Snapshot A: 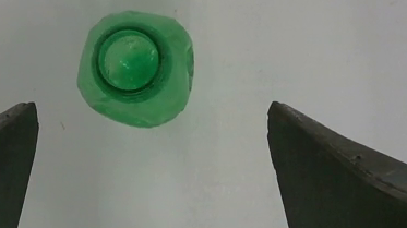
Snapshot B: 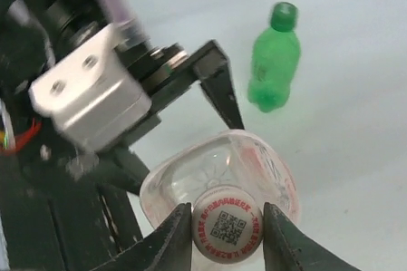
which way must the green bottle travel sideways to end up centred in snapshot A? right
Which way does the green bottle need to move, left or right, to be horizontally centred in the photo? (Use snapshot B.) left
